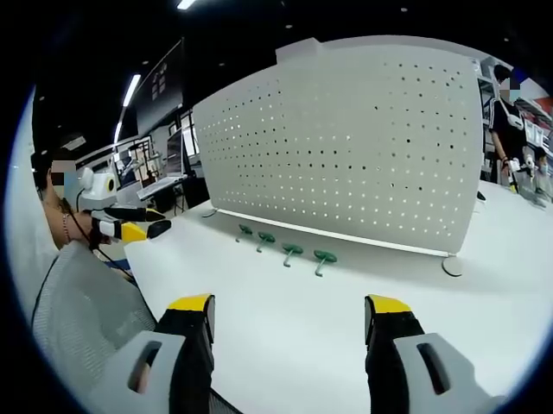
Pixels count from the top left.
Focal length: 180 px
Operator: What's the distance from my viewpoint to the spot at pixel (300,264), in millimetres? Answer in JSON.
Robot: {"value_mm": 319}
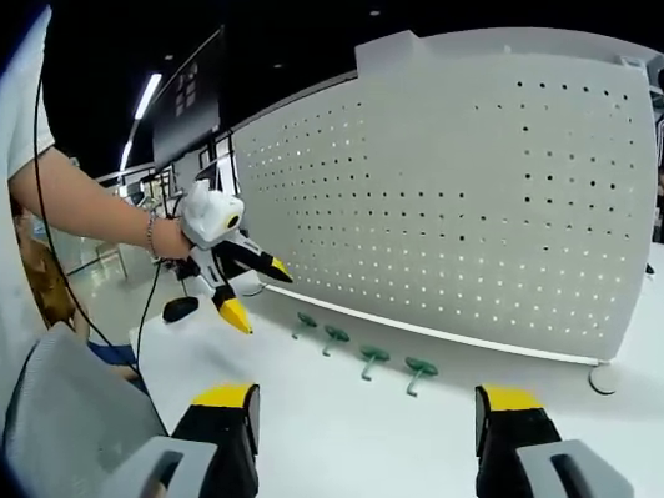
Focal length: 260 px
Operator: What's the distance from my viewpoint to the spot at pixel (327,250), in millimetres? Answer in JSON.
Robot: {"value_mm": 444}
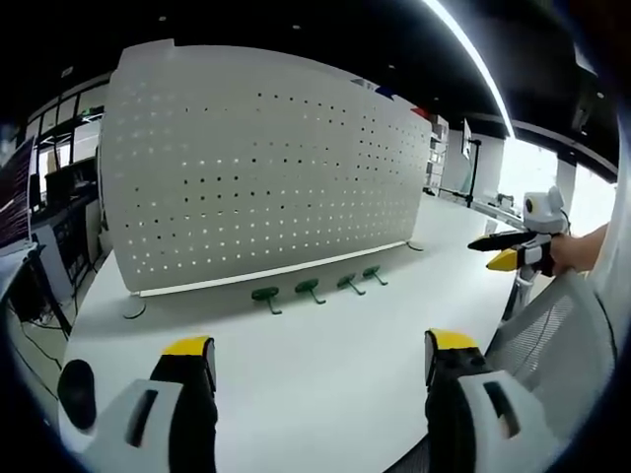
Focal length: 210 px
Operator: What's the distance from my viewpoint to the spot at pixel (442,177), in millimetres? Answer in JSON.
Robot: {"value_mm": 4383}
